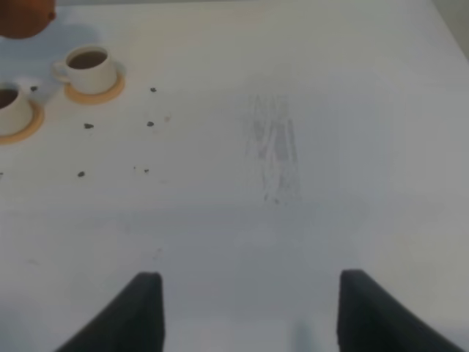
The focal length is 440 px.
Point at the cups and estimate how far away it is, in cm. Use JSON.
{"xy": [88, 66], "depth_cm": 54.3}
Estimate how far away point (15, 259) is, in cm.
40.8
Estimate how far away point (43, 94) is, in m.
0.56
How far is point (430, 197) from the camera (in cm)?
43.8
